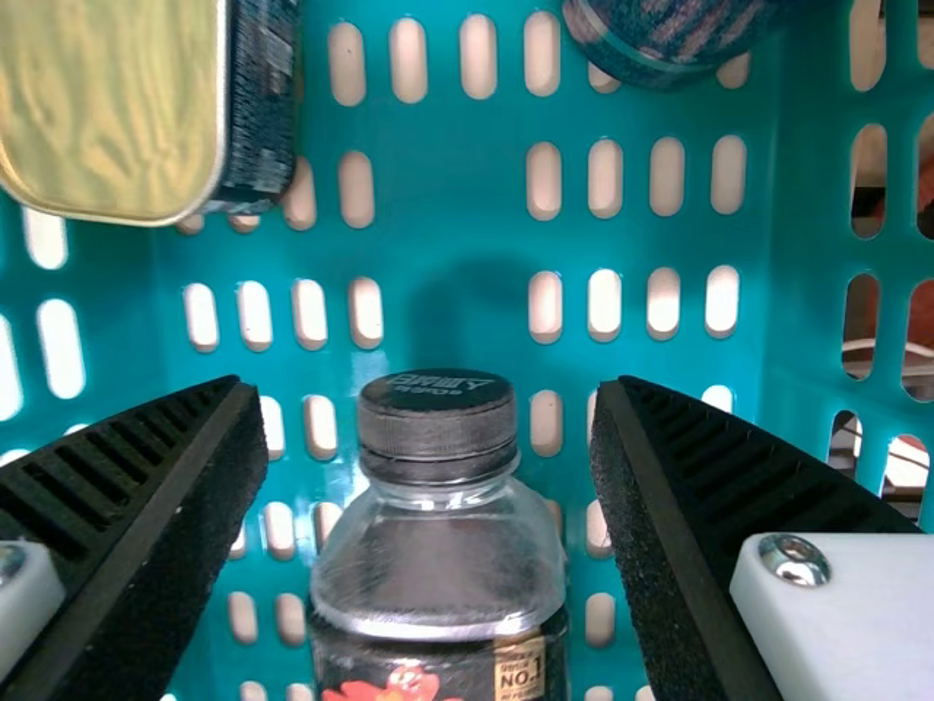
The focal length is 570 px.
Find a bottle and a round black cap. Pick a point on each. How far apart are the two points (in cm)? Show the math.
Bottle: at (440, 570), depth ≈ 12.8 cm
Round black cap: at (432, 427), depth ≈ 12.6 cm
Offset in the image plane ≈ 3.3 cm
Depth offset = 12.8 - 12.6 = 0.2 cm
Distance = √(offset in the image plane² + depth offset²) = √(3.3² + 0.2²) = 3.3 cm
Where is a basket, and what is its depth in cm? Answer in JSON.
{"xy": [435, 285], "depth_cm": 17.5}
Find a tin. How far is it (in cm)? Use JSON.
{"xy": [148, 113], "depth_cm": 12.0}
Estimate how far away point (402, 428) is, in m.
0.127
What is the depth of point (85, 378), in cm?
15.5
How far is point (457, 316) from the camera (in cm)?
17.6
